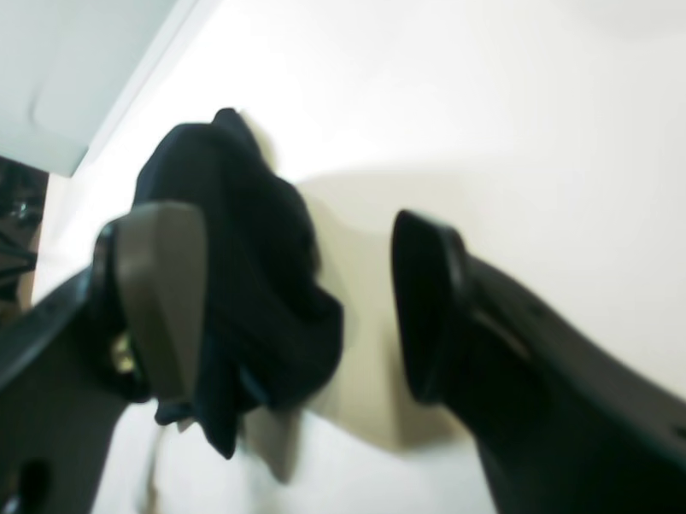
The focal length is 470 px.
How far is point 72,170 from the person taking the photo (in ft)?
2.61

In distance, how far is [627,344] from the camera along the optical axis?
0.18 m

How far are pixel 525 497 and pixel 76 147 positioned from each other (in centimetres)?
86.8

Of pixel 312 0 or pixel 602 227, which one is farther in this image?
pixel 312 0

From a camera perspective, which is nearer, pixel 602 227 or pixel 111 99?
pixel 602 227

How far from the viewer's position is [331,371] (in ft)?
0.84

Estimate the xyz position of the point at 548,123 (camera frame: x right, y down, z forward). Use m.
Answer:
(0.092, -0.060, 0.223)

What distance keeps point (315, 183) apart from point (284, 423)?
0.16 meters

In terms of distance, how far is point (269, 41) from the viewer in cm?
43.0

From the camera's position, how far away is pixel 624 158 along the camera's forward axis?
0.649 feet

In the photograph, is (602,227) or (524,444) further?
(602,227)

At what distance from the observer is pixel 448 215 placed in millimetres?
245

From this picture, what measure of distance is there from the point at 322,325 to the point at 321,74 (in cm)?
20.2

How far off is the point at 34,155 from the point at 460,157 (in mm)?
774

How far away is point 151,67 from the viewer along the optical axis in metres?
0.65

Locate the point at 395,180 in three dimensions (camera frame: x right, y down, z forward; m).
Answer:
(0.029, -0.044, 0.275)

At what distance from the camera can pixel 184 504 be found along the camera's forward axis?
32.3 centimetres
